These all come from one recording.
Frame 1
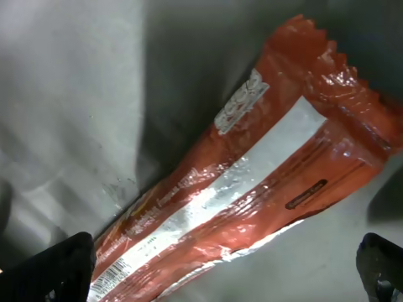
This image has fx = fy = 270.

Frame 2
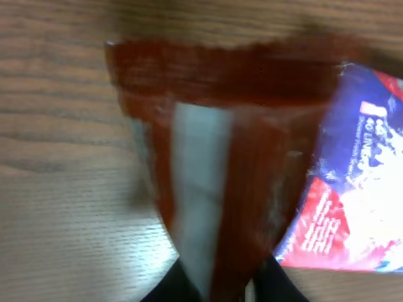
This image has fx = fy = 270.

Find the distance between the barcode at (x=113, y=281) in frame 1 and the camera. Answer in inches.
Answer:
5 inches
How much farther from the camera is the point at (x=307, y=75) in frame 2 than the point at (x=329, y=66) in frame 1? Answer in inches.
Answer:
5 inches
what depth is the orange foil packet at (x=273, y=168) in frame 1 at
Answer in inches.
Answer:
3 inches
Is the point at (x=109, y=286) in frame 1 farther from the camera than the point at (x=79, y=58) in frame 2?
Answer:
no
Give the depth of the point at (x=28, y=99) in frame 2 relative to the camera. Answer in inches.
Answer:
7 inches
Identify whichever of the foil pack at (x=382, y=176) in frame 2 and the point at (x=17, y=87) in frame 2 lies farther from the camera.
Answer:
the point at (x=17, y=87) in frame 2
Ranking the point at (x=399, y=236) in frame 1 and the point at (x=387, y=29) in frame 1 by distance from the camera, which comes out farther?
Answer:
the point at (x=399, y=236) in frame 1
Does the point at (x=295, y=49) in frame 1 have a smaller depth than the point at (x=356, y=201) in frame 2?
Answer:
yes
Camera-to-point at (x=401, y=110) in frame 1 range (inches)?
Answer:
3 inches
